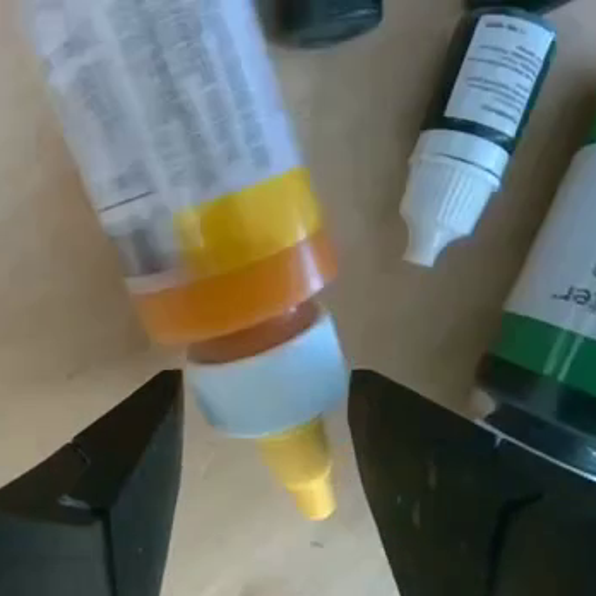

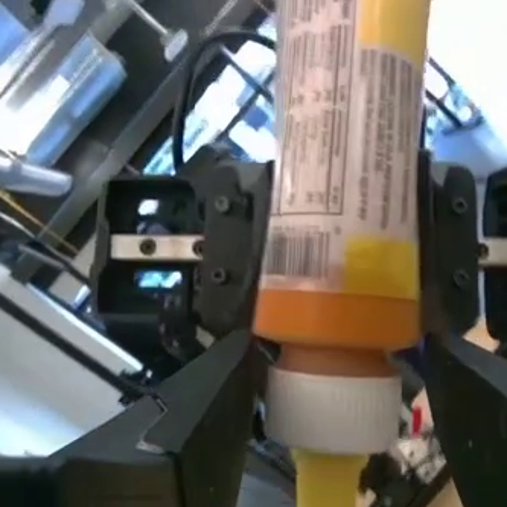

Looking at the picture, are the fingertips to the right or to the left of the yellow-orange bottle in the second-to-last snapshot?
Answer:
right
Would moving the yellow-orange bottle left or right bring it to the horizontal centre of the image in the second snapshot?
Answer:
left
